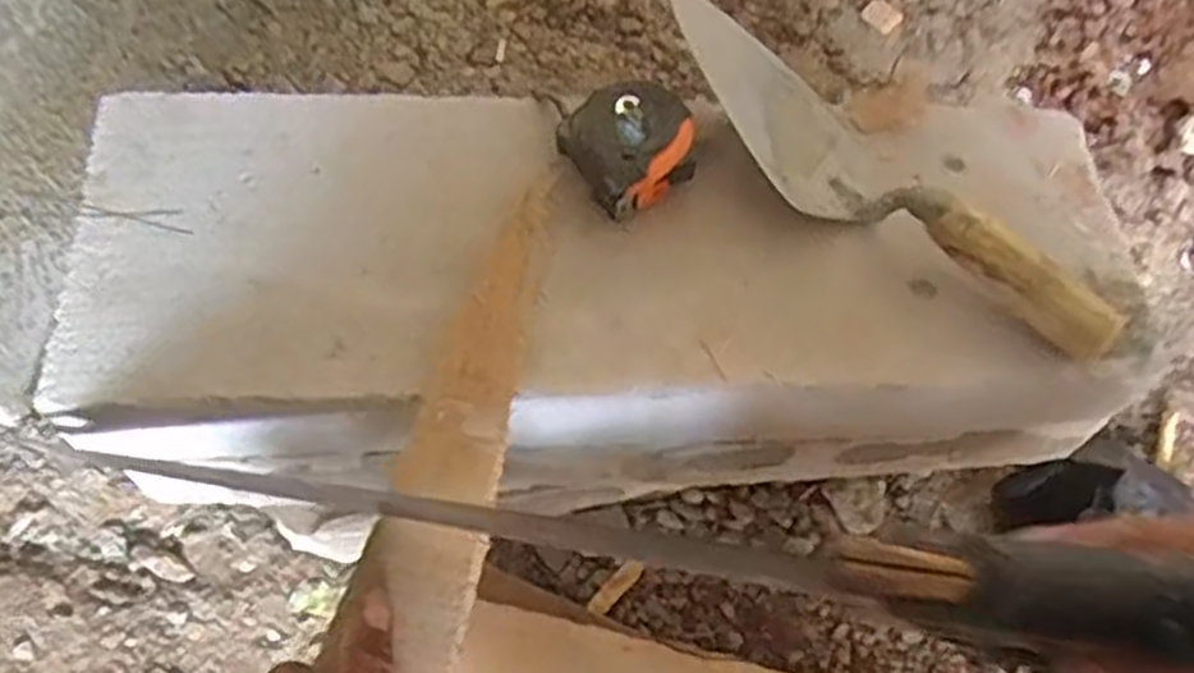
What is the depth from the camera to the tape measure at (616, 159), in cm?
54.8
